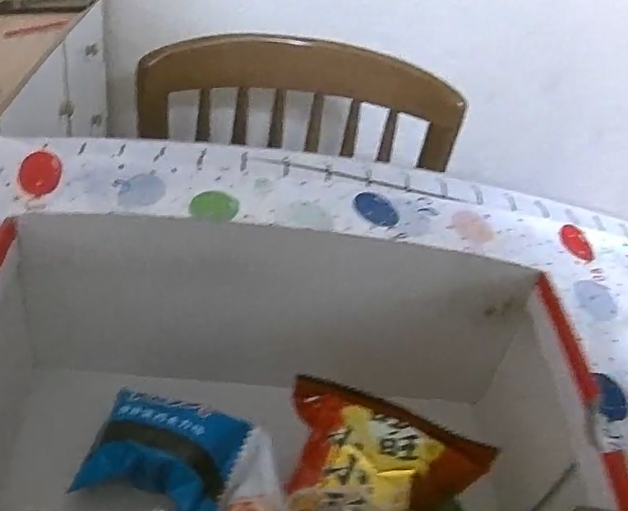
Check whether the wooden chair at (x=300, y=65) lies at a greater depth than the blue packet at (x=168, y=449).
yes
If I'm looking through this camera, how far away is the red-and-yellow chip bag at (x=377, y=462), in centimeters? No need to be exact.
I'd estimate 25 centimeters.
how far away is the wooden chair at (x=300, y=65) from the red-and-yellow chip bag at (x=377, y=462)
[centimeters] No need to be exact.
They're about 66 centimeters apart.
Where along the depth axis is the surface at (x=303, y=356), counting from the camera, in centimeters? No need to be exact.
Roughly 33 centimeters from the viewpoint.
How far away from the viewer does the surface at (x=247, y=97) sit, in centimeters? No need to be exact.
Roughly 85 centimeters.
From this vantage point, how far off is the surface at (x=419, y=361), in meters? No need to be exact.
0.34 meters or so.
